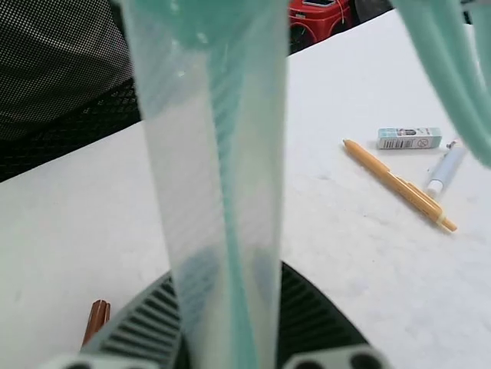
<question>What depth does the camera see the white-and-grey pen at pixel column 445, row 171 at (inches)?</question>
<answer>It's roughly 11.1 in from the lens.</answer>
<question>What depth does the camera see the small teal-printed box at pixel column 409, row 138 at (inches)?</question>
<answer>It's roughly 11.8 in from the lens.</answer>
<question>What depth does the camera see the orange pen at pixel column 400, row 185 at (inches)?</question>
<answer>It's roughly 10.8 in from the lens.</answer>
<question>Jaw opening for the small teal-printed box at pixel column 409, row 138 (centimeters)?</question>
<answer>roughly 1.7 cm</answer>
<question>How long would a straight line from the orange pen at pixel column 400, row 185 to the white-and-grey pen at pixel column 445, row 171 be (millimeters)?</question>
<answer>About 41 mm apart.</answer>
